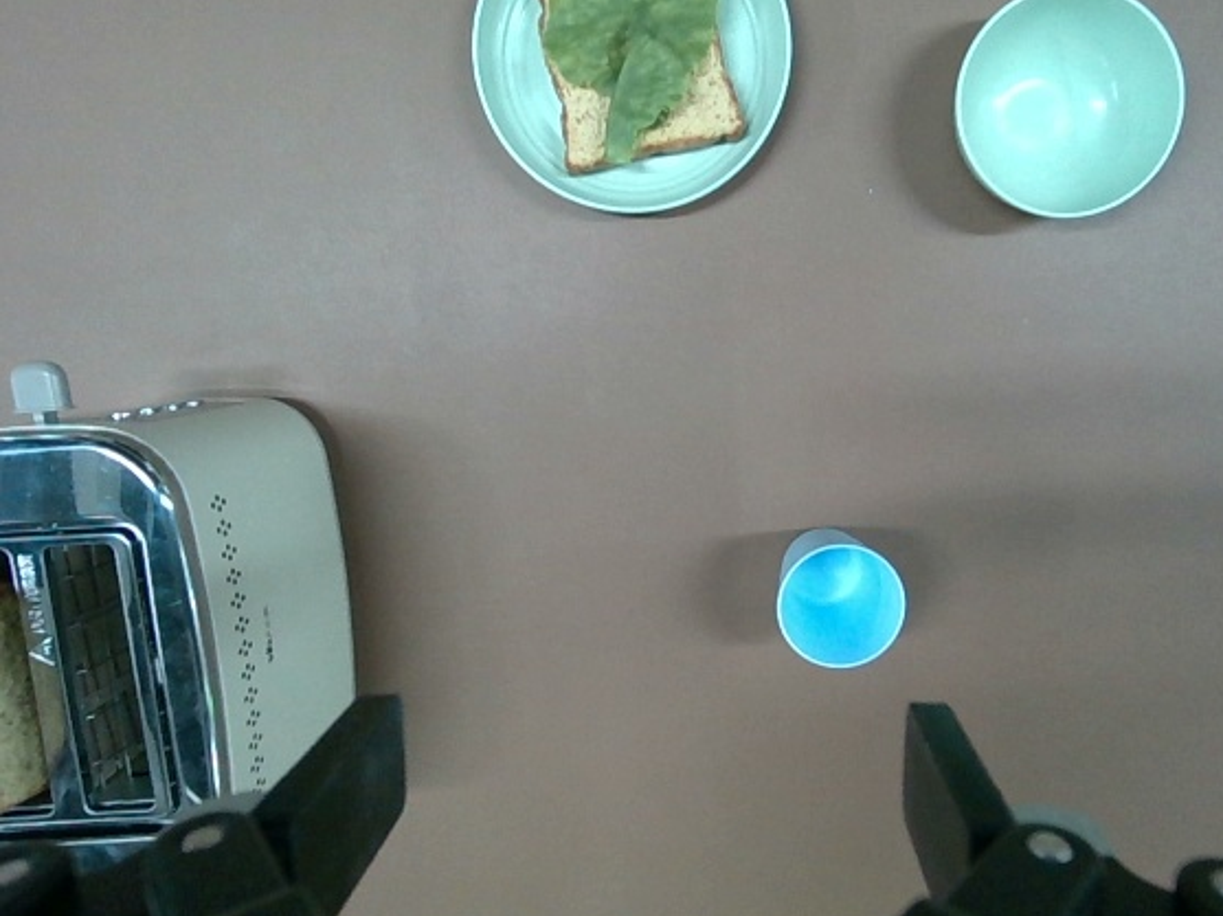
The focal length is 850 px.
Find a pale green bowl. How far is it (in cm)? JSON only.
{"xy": [1070, 82], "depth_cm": 53.6}
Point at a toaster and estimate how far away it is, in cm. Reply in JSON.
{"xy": [172, 559], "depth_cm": 41.2}
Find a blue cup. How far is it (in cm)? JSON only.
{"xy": [842, 602], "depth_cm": 58.9}
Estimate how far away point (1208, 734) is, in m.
0.607
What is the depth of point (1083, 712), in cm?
60.5
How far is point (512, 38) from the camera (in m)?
0.542
